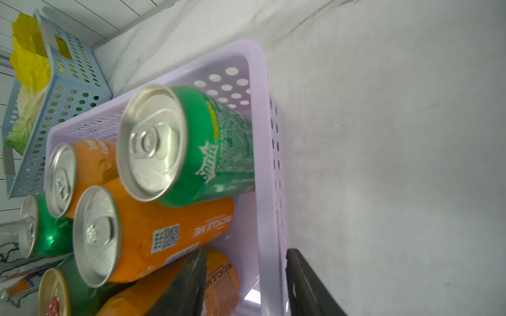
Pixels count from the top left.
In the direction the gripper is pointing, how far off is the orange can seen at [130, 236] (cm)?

Approx. 0.7 cm.

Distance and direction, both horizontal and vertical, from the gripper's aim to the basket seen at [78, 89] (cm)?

28.3 cm left, 5.2 cm up.

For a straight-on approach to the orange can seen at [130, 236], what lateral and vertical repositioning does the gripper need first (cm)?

6.6 cm left, 0.7 cm up.

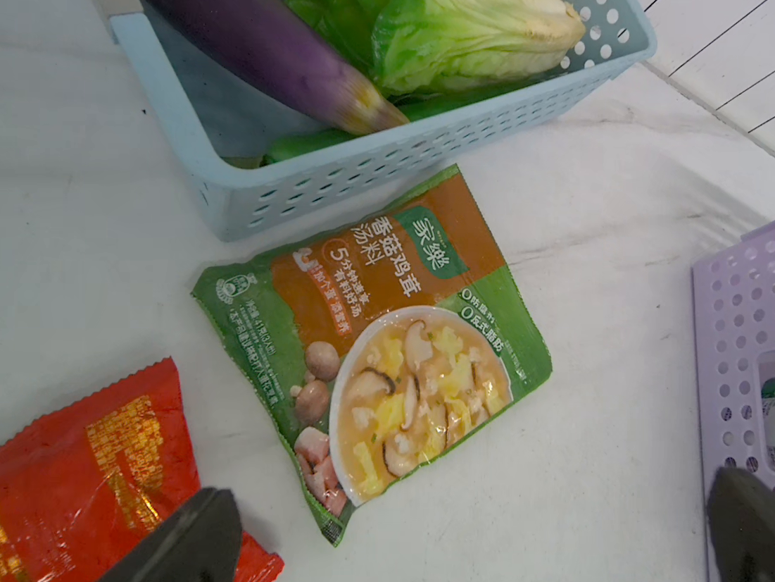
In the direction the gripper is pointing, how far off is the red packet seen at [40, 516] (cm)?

Approx. 3.1 cm.

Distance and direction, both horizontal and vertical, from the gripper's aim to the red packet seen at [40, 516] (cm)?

12.6 cm left, 5.0 cm down.

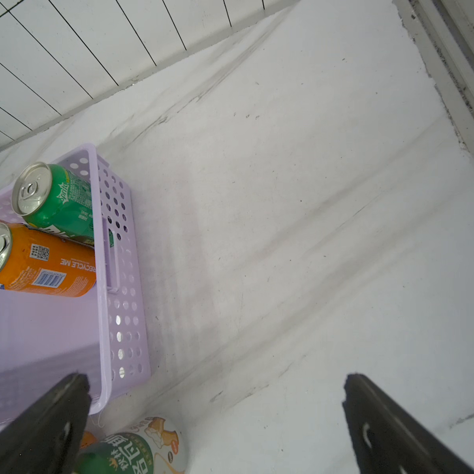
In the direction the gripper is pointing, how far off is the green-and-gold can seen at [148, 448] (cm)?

Approx. 6.2 cm.

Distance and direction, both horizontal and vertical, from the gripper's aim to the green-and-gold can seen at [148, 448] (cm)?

5.8 cm left, 15.9 cm down.

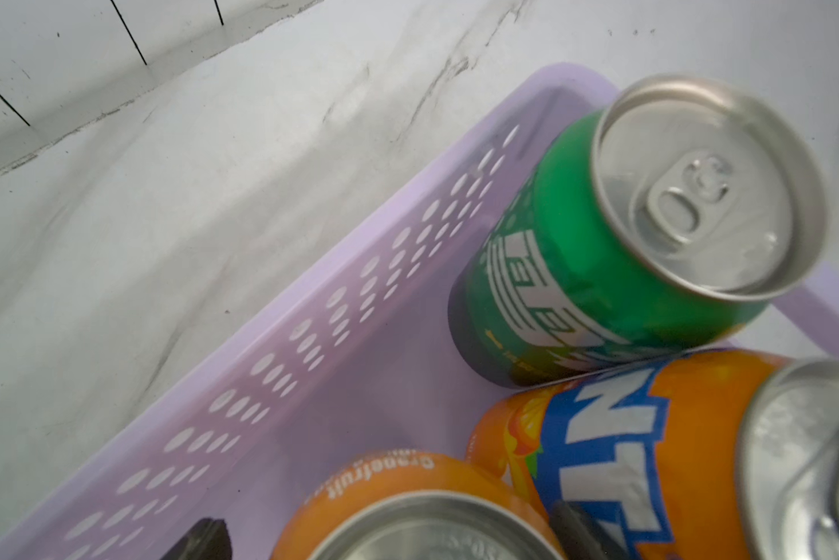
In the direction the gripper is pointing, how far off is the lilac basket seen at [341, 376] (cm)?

Approx. 8.3 cm.

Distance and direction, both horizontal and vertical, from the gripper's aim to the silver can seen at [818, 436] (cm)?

7.4 cm right, 4.3 cm up.

